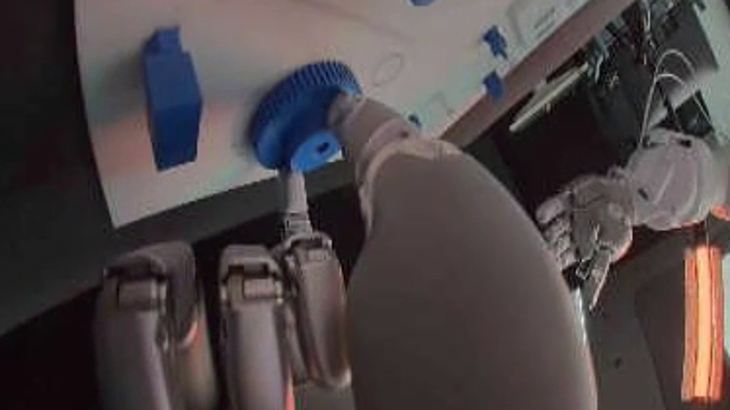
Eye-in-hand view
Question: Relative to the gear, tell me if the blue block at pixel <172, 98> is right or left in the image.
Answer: Left.

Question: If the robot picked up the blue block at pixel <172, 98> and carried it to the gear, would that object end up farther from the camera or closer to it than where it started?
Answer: Farther.

